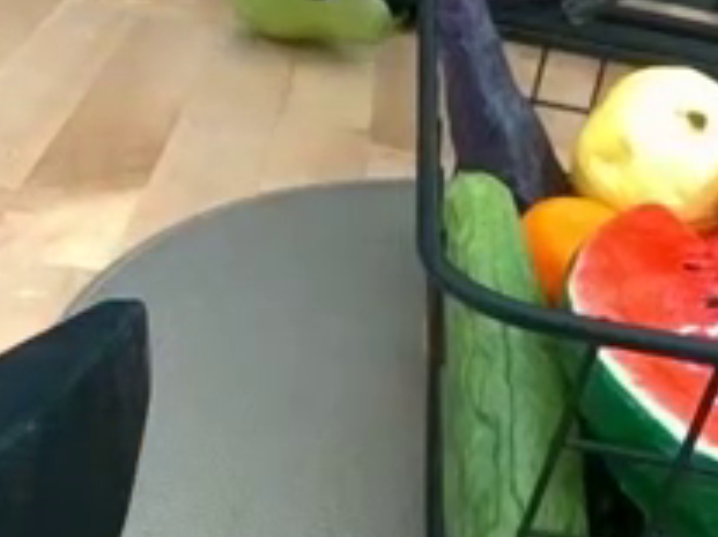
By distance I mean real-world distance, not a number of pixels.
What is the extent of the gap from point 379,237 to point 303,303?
70mm

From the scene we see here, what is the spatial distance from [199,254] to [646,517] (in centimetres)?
22.5

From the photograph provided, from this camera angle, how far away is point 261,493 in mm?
344

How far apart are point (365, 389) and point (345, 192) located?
5.90 inches

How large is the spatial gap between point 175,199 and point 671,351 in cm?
30.3

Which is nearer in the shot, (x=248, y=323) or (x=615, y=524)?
(x=615, y=524)

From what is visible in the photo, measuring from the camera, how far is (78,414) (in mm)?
88

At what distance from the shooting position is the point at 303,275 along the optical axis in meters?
0.453

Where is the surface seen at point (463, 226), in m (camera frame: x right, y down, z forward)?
(0.033, -0.014, 0.361)

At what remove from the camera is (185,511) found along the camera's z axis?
1.091 feet

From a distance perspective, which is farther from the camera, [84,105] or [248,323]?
[84,105]

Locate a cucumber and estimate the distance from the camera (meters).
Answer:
[497, 452], 0.308 meters

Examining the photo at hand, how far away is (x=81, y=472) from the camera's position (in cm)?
9.0

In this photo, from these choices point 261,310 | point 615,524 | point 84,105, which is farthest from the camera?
point 84,105

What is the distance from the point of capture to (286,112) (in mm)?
593

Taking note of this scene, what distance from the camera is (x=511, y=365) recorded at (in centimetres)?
32.4

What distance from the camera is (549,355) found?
0.329 metres

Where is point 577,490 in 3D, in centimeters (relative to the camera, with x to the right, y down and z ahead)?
(5.8, 5.8, 30.4)
